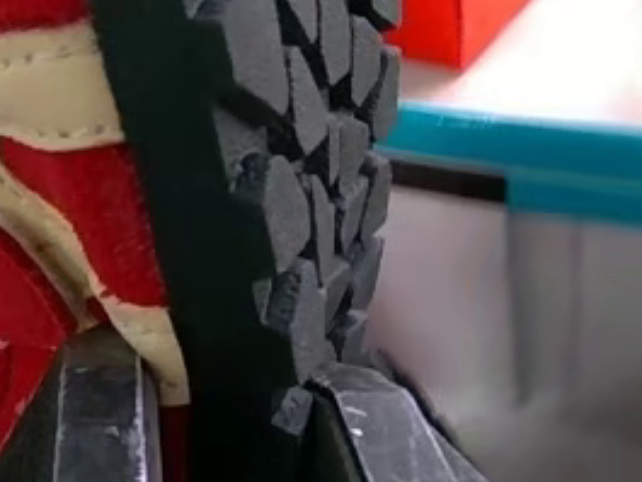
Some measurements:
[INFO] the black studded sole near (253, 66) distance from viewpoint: 7.1 centimetres.
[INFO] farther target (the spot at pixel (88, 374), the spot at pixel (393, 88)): The spot at pixel (393, 88).
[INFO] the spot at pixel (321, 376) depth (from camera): 8.4 centimetres.
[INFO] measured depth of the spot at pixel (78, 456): 6.6 centimetres.
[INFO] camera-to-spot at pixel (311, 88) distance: 8.1 centimetres.
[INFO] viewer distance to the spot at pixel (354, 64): 9.7 centimetres.
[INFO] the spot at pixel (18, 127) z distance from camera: 7.4 centimetres.
